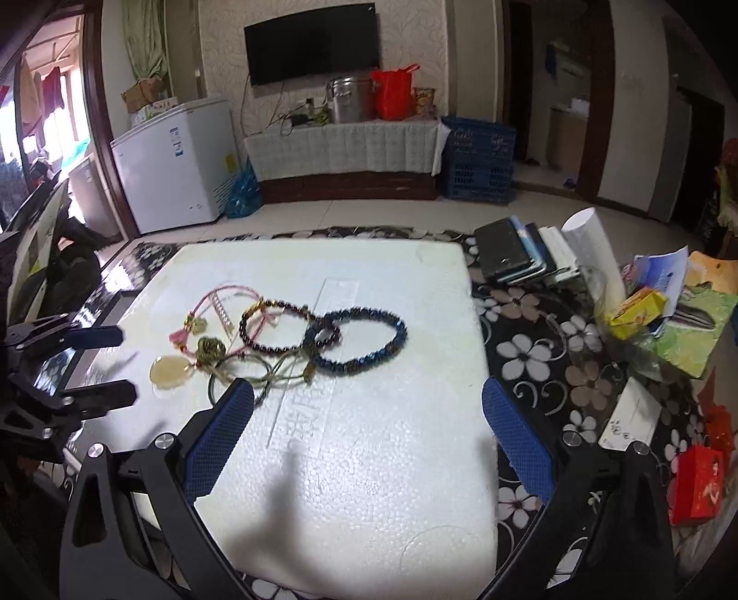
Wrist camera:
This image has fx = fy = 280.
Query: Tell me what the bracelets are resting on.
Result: They are lying on a white foam board.
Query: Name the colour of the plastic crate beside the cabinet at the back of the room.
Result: The crate is blue.
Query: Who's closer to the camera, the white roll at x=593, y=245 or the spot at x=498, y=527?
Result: The spot at x=498, y=527
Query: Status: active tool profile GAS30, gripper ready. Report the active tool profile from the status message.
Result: GAS30
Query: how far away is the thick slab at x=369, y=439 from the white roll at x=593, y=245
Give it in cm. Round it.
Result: 31 cm
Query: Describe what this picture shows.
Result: Gripper jaws are positioned over a pale slab with several bracelets on it, in a home with a wall-mounted TV, a chest freezer and assorted household items around.
